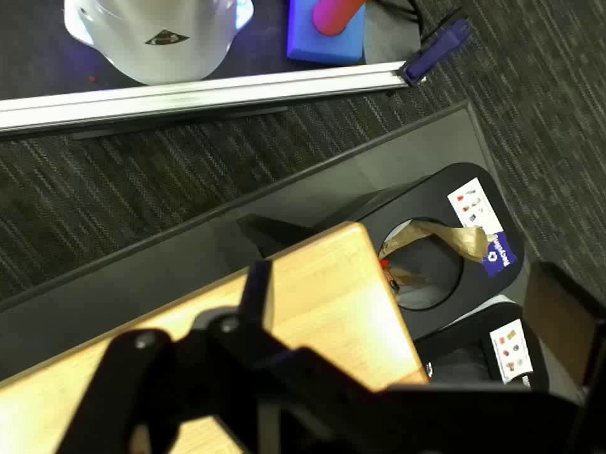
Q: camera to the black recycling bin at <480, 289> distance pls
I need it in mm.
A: Approximately 1004 mm.
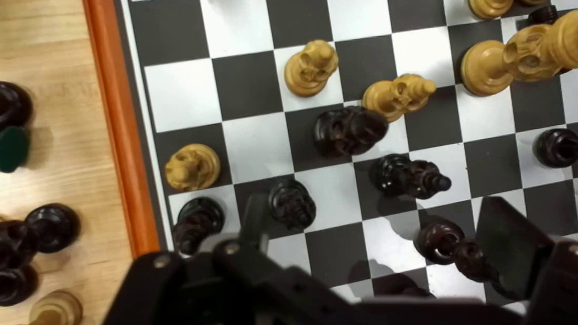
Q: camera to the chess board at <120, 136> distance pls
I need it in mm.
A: Approximately 238 mm.
